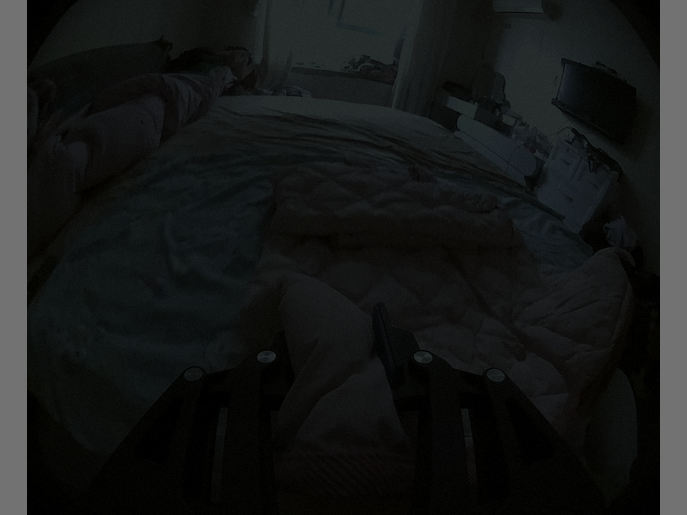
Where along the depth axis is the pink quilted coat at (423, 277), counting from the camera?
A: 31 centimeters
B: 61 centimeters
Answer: A
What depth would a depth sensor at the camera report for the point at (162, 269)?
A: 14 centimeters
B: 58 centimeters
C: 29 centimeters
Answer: C
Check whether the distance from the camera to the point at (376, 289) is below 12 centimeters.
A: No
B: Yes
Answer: A
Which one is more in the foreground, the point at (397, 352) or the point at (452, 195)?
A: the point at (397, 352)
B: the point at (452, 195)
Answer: A
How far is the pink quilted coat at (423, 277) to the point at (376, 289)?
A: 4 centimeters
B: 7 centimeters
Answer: B
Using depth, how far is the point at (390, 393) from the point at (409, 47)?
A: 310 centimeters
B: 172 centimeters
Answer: A
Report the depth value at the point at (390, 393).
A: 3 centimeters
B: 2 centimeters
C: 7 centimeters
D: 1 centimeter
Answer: C
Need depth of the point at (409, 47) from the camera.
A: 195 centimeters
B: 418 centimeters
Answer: A
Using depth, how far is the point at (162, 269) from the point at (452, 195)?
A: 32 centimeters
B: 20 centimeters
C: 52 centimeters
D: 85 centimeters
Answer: C
